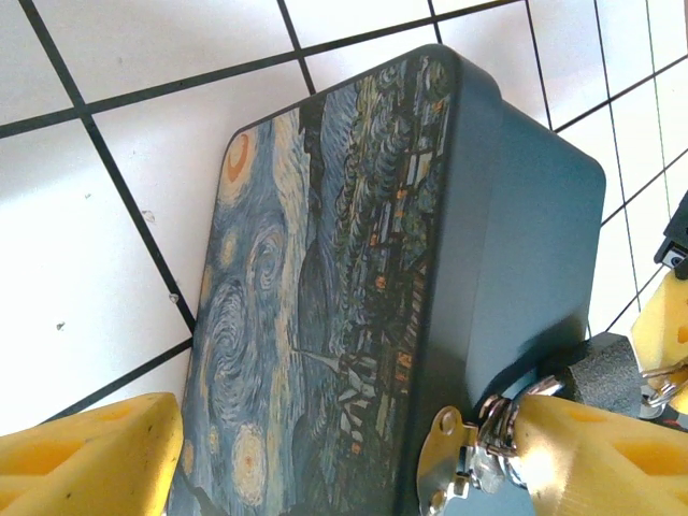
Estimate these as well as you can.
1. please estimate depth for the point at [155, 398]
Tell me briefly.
Estimated at 9 centimeters.
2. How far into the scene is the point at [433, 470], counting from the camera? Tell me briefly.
8 centimeters.
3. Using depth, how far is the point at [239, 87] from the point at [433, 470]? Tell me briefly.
Approximately 17 centimeters.
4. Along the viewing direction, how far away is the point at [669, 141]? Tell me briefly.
Looks like 46 centimeters.
